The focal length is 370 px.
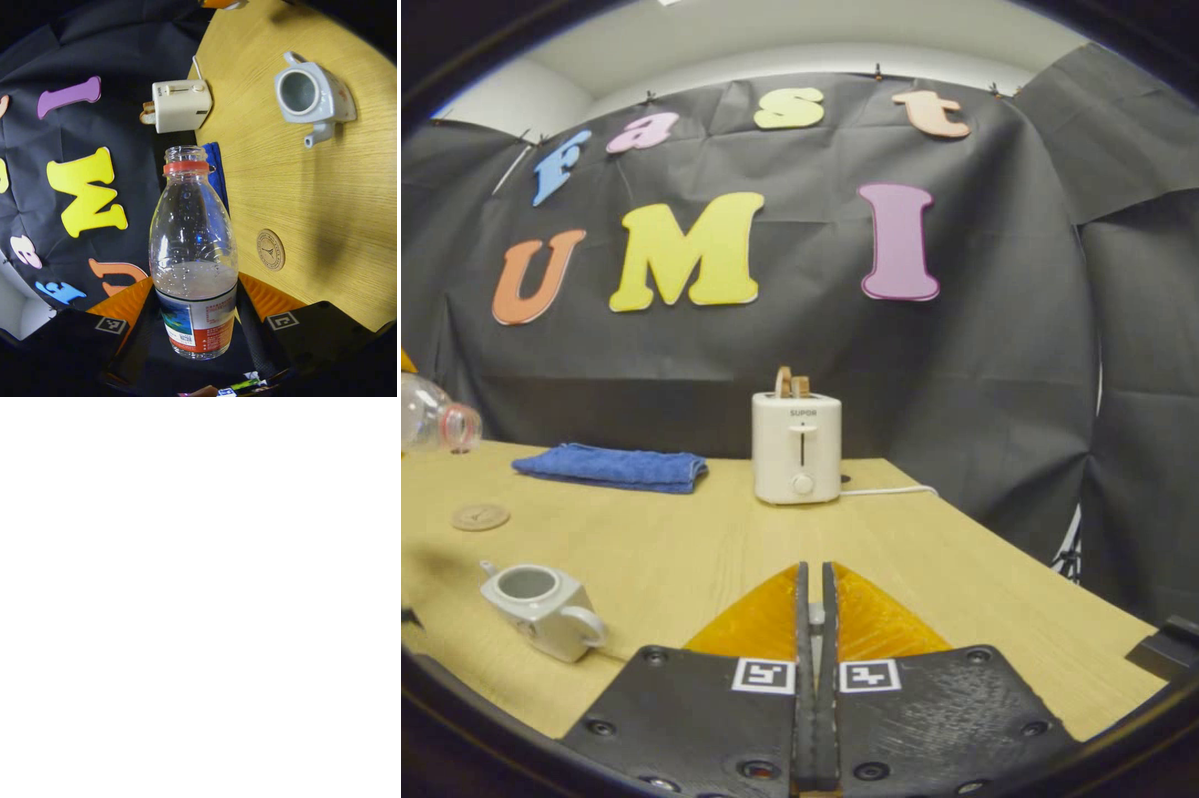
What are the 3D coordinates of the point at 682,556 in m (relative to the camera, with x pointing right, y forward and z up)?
(-0.125, 0.333, -0.183)

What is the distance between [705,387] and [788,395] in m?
0.221

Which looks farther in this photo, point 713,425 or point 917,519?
point 713,425

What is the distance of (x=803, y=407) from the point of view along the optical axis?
20.40 inches

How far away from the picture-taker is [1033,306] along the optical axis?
25.00 inches

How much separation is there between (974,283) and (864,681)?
80.6 centimetres

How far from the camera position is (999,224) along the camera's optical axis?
25.43 inches

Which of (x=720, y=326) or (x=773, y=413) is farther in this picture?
(x=720, y=326)

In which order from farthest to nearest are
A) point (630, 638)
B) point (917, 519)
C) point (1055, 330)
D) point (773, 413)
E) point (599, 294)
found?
point (599, 294), point (1055, 330), point (773, 413), point (917, 519), point (630, 638)

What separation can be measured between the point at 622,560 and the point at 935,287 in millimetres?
755

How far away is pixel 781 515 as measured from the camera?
0.474m

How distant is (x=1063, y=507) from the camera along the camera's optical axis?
609 mm

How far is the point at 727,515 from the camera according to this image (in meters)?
0.466

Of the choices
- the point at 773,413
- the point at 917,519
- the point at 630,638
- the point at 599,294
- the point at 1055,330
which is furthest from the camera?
the point at 599,294

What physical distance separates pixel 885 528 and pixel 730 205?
803 mm

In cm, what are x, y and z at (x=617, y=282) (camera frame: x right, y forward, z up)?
(-43.0, 75.2, 32.1)

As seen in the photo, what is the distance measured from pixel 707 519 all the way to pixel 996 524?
0.621 m

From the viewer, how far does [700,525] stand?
425 mm

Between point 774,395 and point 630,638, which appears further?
point 774,395

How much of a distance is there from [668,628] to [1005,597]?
276mm

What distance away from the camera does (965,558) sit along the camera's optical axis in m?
0.320

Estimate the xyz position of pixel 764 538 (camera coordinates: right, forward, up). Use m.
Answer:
(-0.043, 0.397, -0.182)

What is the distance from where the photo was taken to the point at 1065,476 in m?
0.608
